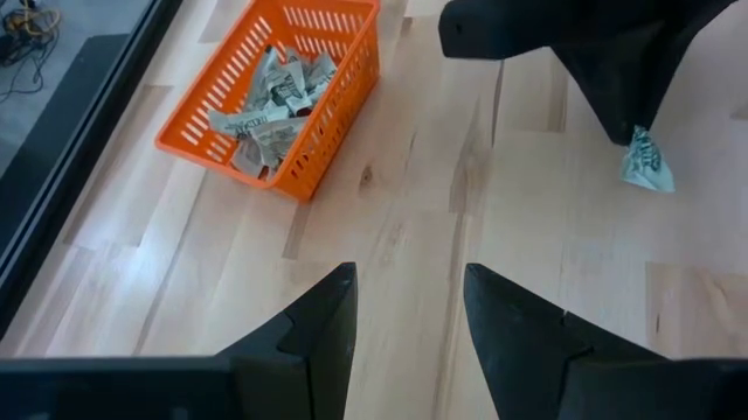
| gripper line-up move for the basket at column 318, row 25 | 5.7 cm to the left, 9.4 cm up. |
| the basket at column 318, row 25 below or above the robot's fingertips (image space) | Above. |
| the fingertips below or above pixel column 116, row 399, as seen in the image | Above. |
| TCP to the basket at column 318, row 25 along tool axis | 23.0 cm. |
